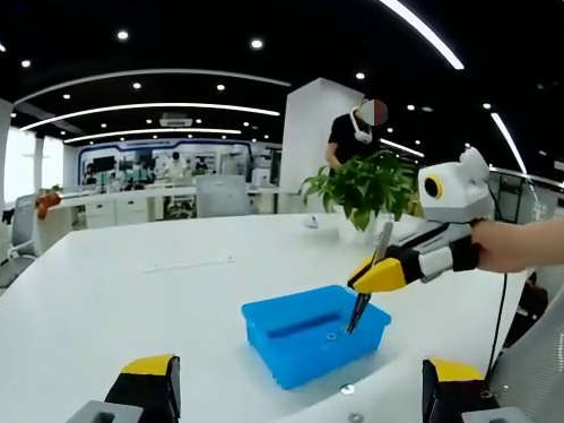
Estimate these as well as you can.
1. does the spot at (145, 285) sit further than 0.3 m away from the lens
yes
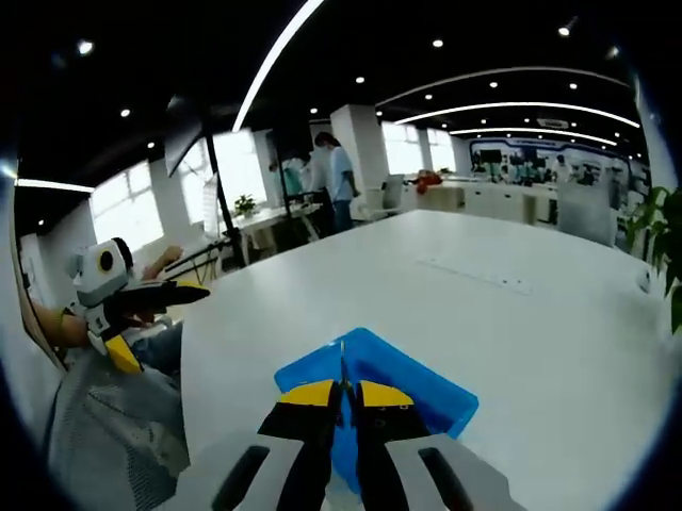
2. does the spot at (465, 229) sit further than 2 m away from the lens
no
